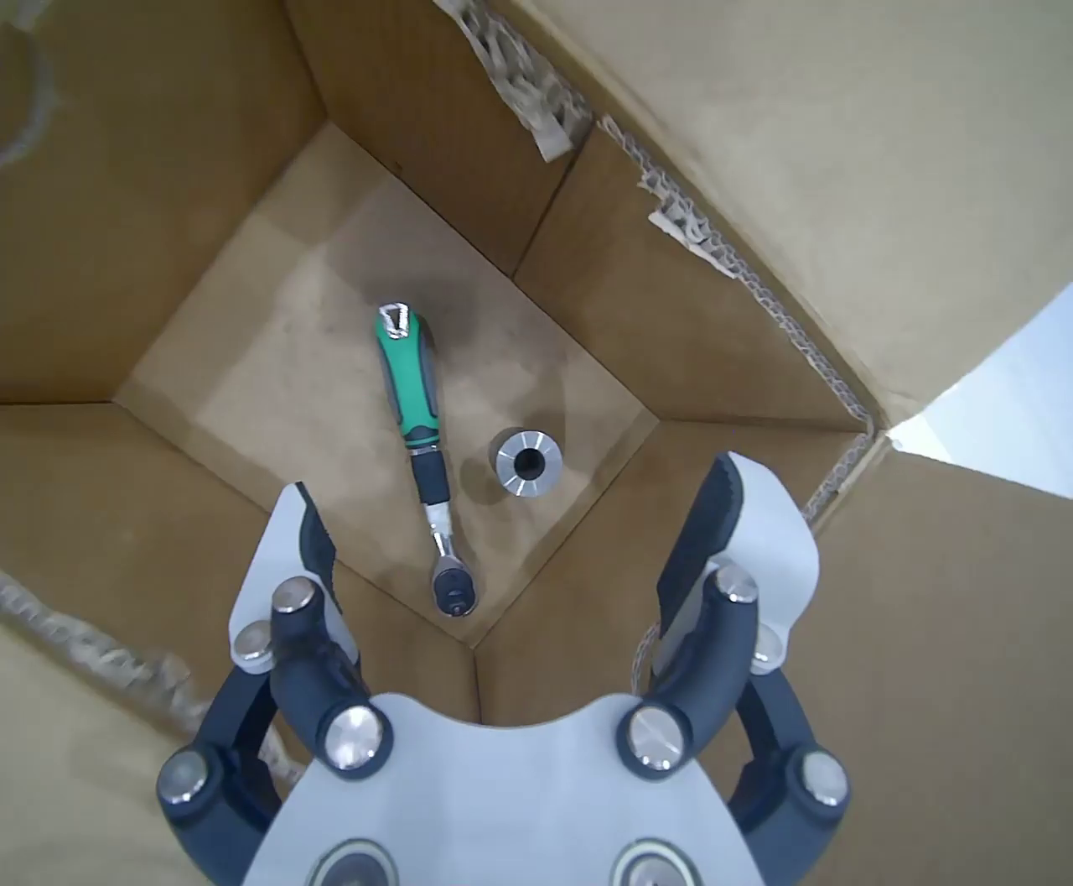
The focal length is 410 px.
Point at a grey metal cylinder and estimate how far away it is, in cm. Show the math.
Position in the image: (526, 462)
Edge pixels: (492, 463), (562, 463)
Size in the image = 562 − 492 = 70 px
Actual size ≈ 4.3 cm
Distance = focal length × actual size / size in the image = 410 × 4.3 / 70 = 25.2 cm
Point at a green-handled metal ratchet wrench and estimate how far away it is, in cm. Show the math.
Position in the image: (407, 367)
Edge pixels: (396, 303), (453, 615)
Size in the image = √((453 − 396)² + (615 − 303)²) = 317 px
Actual size ≈ 20.1 cm
Distance = focal length × actual size / size in the image = 410 × 20.1 / 317 = 26.0 cm
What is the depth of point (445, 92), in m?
0.14
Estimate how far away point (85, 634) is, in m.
0.13
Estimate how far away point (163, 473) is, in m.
0.23
